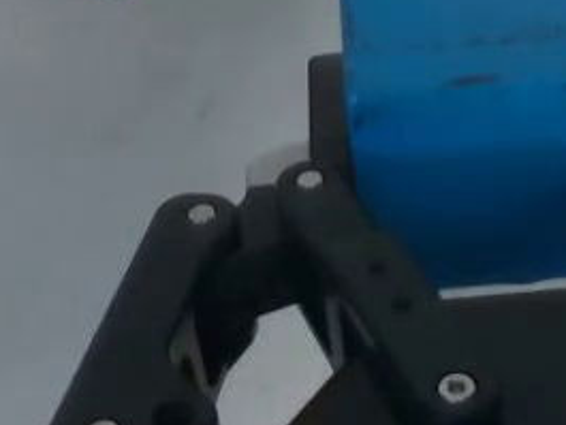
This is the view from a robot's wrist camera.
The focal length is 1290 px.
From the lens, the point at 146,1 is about 14.7 in away.
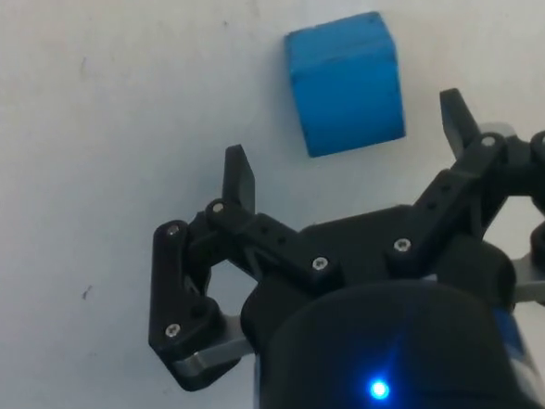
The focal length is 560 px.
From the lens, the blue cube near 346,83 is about 10.3 in away.
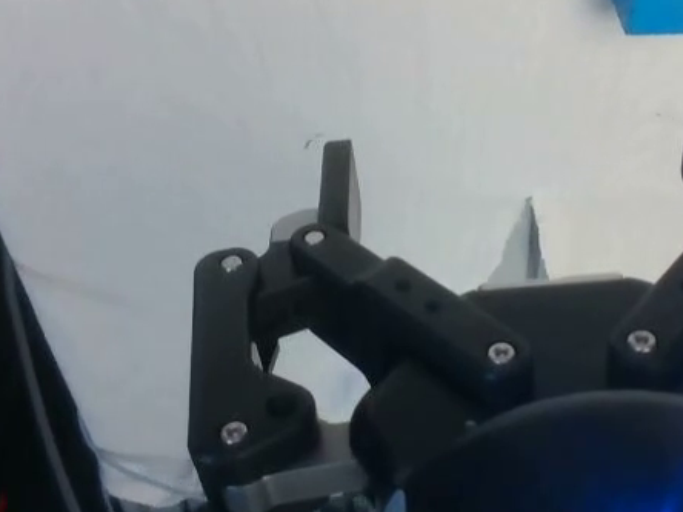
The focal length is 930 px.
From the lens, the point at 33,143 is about 24.8 in away.
